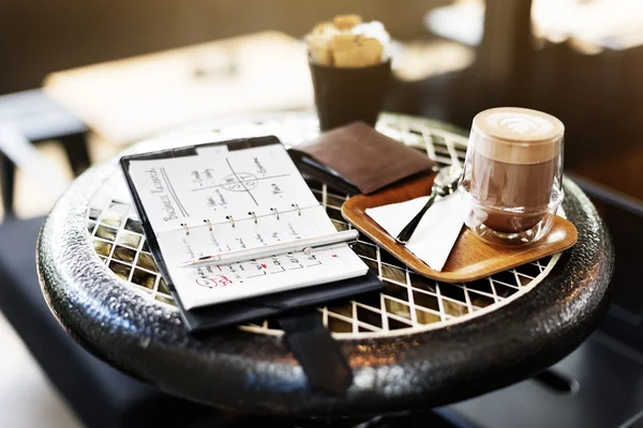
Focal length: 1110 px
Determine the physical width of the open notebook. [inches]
5.7

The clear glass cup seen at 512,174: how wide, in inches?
2.8

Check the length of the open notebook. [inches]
8.2

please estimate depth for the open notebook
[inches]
33.3

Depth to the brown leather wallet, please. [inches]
36.8

